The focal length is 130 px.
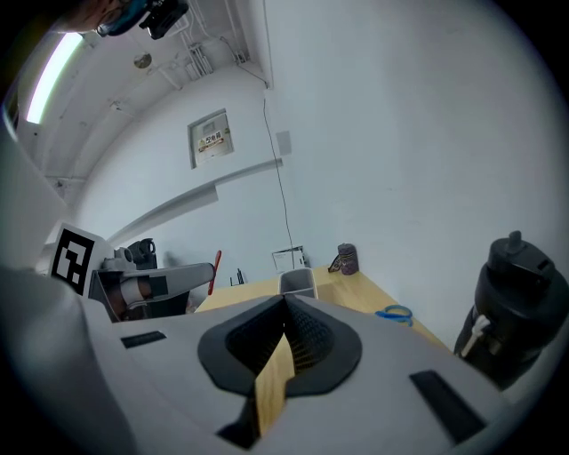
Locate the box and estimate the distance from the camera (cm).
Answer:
(298,281), 37.0 cm

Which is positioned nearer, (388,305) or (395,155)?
(395,155)

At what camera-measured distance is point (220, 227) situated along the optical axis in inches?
49.72

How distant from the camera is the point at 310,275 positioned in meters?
0.35

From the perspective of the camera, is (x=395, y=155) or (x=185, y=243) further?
(x=185, y=243)

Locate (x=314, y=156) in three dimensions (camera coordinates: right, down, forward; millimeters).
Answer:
(133, -325, 559)

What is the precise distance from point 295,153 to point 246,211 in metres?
0.64

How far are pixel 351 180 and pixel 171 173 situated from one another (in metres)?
1.64

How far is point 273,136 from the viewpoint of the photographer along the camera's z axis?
1046 millimetres

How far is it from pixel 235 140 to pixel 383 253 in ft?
4.48

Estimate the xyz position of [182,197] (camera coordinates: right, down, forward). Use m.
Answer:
(-1.077, -0.326, 1.201)

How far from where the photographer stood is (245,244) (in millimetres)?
1227

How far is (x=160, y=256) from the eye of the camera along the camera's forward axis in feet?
4.33

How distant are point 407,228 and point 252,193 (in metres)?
1.15

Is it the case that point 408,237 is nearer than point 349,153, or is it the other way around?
point 408,237

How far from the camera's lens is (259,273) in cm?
126.9

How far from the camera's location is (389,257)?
0.24 m

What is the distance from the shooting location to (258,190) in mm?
1159
